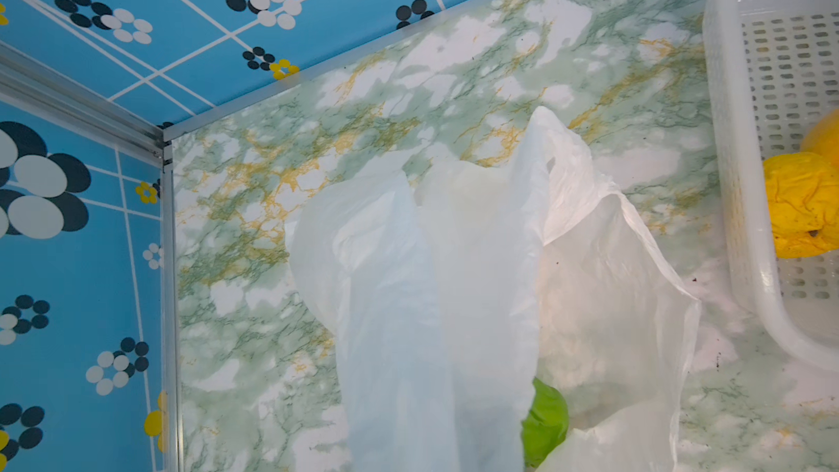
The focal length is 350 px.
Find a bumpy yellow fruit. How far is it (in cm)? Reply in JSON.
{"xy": [815, 210], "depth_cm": 25.0}
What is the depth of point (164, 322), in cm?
49.1
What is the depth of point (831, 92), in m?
0.320
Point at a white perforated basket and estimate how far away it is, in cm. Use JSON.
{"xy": [808, 10], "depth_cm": 33.7}
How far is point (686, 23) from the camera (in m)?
0.366
